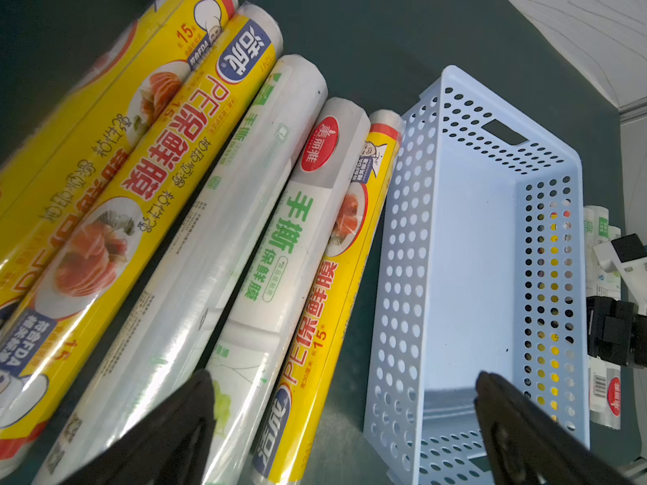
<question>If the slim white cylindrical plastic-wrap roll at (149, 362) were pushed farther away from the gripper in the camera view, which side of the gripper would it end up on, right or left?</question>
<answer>Left.</answer>
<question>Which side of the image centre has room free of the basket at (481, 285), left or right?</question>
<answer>Left.</answer>
